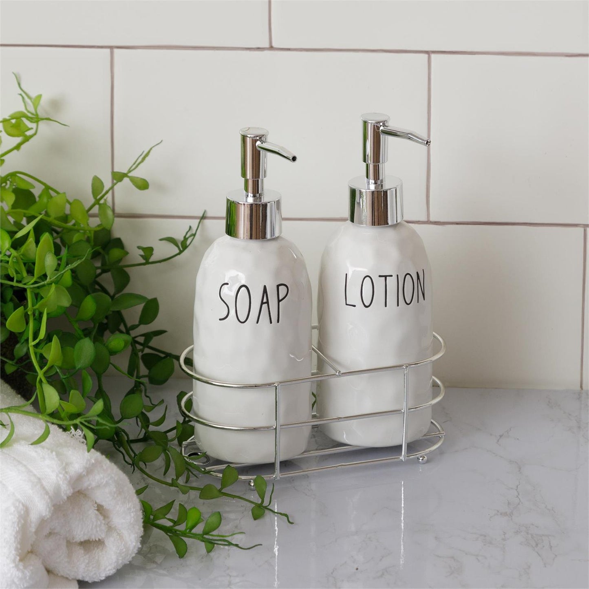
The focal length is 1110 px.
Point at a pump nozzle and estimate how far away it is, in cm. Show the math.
Position in the image: (375, 184)
Endpoints: (373, 226), (384, 115)
Apparent span = √((384 − 373)² + (226 − 115)²) = 112 px
Physical span ≈ 6.7 cm
Depth = focal length × physical span / apparent span = 1110 × 6.7 / 112 = 66.4 cm
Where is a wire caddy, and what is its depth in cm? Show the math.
Position in the image: (318, 440)
Endpoints: (184, 443), (436, 422)
Apparent span = √((436 − 184)² + (443 − 422)²) = 253 px
Physical span ≈ 16.1 cm
Depth = focal length × physical span / apparent span = 1110 × 16.1 / 253 = 70.6 cm
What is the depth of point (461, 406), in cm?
79.0
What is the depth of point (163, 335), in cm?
81.8
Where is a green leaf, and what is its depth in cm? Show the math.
Position in the image: (42, 253)
Endpoints: (36, 277), (48, 233)
Apparent span = √((48 − 36)² + (277 − 233)²) = 46 px
Physical span ≈ 2.6 cm
Depth = focal length × physical span / apparent span = 1110 × 2.6 / 46 = 62.7 cm
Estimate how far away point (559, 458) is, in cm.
71.7
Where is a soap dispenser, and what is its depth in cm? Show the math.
Position in the image: (251, 323)
Endpoints: (249, 462), (256, 127)
Apparent span = √((256 − 249)² + (462 − 127)²) = 335 px
Physical span ≈ 19.8 cm
Depth = focal length × physical span / apparent span = 1110 × 19.8 / 335 = 65.6 cm
